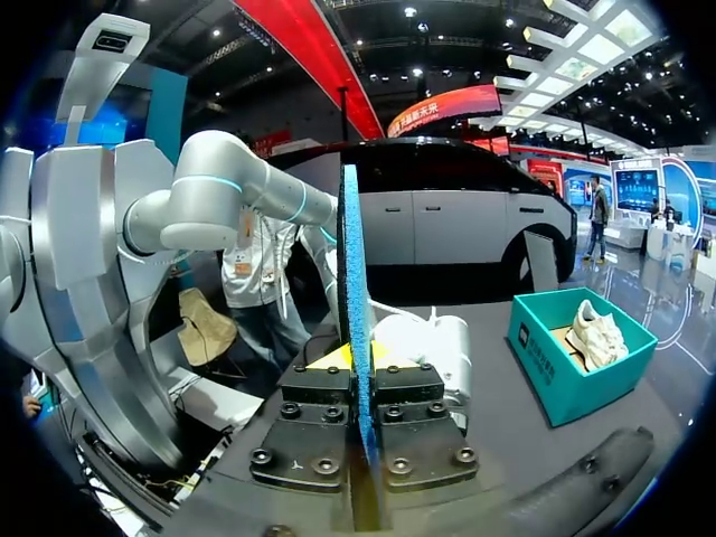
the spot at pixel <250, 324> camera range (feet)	4
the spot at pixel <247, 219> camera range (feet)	4
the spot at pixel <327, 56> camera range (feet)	12
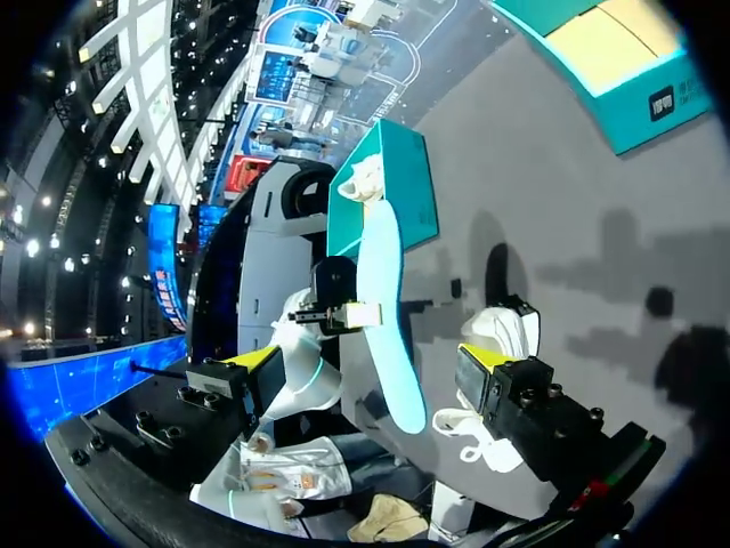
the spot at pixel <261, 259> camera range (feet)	8
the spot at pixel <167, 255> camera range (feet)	14
